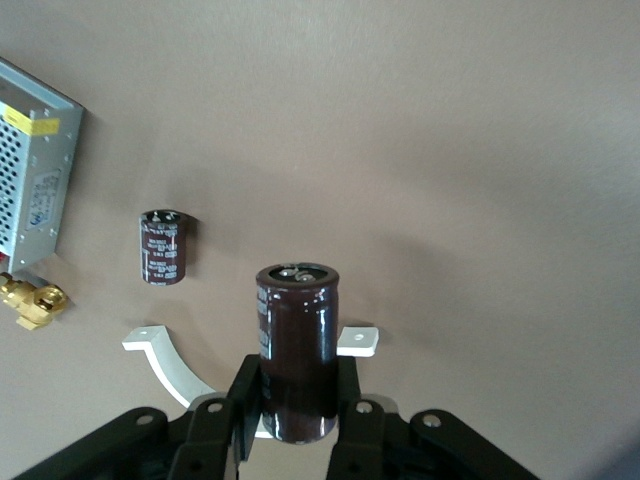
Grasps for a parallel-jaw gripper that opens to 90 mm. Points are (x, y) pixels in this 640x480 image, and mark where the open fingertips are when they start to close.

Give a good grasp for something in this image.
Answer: [[130, 230], [218, 246]]

